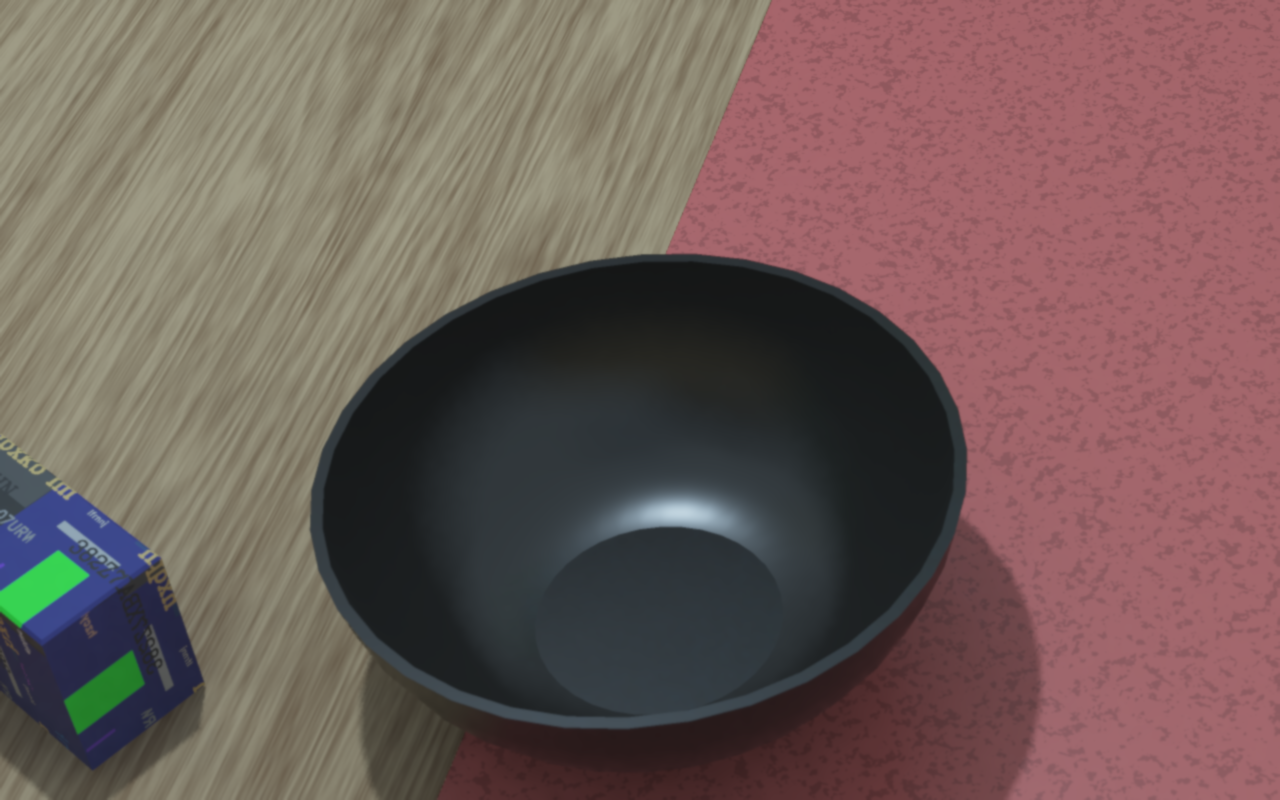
width (the bowl): 15.2 centimetres
the bowl distance to camera: 67.7 centimetres
